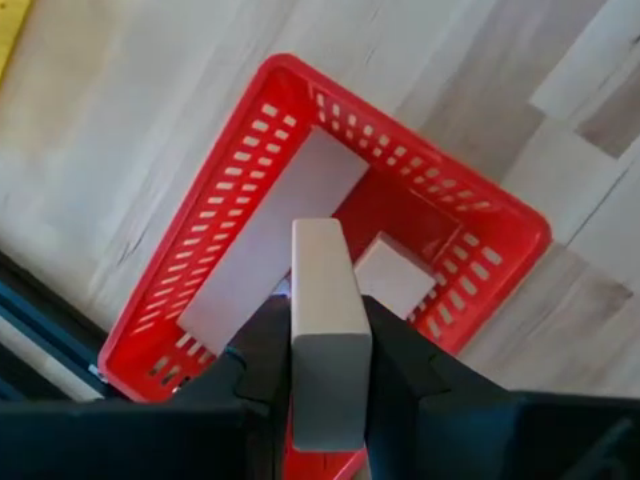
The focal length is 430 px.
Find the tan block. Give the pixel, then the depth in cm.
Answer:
(327, 320), 8.1 cm

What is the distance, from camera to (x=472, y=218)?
0.619 feet

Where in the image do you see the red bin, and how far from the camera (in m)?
[515,228], 0.157 m

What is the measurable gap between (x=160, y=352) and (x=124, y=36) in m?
0.162

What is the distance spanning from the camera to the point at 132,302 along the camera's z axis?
0.570ft

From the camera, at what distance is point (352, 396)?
82 mm

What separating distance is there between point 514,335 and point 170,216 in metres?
0.184

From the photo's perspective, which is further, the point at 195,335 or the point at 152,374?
the point at 195,335

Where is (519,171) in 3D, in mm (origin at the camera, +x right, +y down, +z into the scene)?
(88, -30, 200)

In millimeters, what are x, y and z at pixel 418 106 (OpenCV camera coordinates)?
(44, -61, 201)

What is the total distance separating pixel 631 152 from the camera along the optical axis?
19.4 centimetres

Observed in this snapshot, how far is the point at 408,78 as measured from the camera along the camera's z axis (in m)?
0.200

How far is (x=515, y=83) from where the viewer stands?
194mm

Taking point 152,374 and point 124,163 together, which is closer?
point 152,374

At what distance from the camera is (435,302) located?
0.185 metres

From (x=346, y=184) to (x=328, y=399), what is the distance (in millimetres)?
131

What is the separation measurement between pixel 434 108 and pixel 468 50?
2.8 centimetres

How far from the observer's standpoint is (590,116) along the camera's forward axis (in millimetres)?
193

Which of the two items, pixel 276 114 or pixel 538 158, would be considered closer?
pixel 276 114
